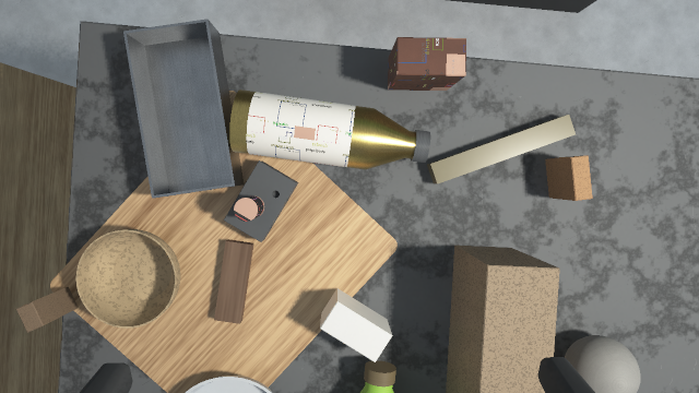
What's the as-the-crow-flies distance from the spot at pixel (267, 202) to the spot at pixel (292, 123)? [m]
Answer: 0.08 m.
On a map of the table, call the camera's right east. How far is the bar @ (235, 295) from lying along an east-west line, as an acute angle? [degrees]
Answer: 81 degrees.
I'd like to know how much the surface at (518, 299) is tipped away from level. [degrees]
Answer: 0 degrees.
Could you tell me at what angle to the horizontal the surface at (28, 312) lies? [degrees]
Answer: 1 degree.
